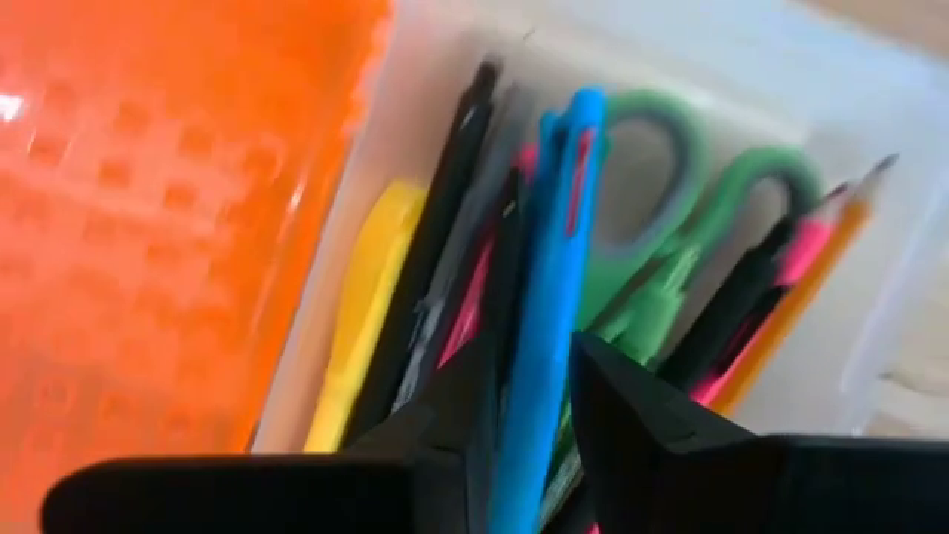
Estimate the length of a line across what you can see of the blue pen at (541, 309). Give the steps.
Actual span ~ 1.2 cm
Opposite edges: (523, 307), (575, 315)
Apparent span = sqrt((575 - 523)**2 + (315 - 307)**2) = 53 px
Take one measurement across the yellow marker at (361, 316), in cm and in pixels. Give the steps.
Actual span ~ 1.3 cm
Opposite edges: (336, 308), (381, 323)
Apparent span = sqrt((381 - 336)**2 + (323 - 308)**2) = 47 px
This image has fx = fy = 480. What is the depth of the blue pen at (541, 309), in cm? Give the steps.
Distance from the camera = focal length * actual span / apparent span = 480 * 1.2 / 53 = 10.9 cm
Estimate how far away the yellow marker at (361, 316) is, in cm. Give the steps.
Distance from the camera = focal length * actual span / apparent span = 480 * 1.3 / 47 = 13.3 cm
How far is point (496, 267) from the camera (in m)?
0.120
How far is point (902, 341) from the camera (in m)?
0.145
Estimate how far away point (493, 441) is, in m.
0.089
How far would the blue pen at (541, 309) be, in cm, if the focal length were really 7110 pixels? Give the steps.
Distance from the camera = focal length * actual span / apparent span = 7110 * 1.2 / 53 = 161.0 cm
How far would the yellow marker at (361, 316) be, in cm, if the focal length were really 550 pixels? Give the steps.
Distance from the camera = focal length * actual span / apparent span = 550 * 1.3 / 47 = 15.2 cm
